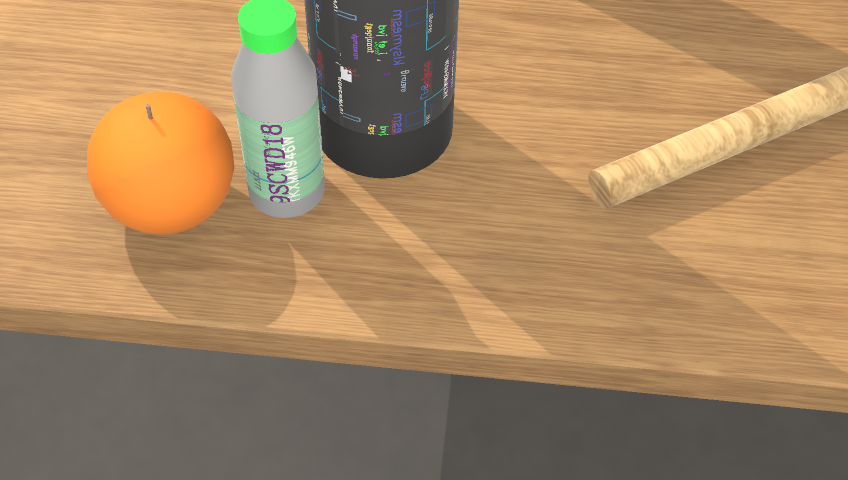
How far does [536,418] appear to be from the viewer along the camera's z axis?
146.3 centimetres

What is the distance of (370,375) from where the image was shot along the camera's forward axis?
149.4 centimetres

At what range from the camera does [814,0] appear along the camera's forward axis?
0.88m

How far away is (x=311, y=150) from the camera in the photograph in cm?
72.2

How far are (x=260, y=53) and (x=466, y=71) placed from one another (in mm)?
206

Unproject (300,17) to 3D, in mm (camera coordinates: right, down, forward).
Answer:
(-85, -152, 862)

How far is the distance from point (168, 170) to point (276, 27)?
10.4 cm

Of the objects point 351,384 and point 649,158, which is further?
point 351,384

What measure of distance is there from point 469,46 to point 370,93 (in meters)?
0.15

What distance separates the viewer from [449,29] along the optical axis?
2.320 feet

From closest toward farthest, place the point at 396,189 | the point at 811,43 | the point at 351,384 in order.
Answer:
1. the point at 396,189
2. the point at 811,43
3. the point at 351,384

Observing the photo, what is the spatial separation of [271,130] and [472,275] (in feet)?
0.47

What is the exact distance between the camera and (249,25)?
653 millimetres

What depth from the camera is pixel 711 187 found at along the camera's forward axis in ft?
2.55

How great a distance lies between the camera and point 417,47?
2.278ft

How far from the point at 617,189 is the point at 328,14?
20.2cm

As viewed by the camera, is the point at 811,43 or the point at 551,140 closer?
the point at 551,140

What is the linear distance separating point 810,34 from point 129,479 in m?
0.91

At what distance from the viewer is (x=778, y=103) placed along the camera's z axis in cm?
78.5

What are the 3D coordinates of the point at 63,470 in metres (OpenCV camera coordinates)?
(-0.405, 0.259, 1.414)

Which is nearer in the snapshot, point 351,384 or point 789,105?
point 789,105

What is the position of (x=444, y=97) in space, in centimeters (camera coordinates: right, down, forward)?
(1.2, -8.5, 74.8)

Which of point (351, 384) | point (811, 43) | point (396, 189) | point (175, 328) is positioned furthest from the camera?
point (351, 384)
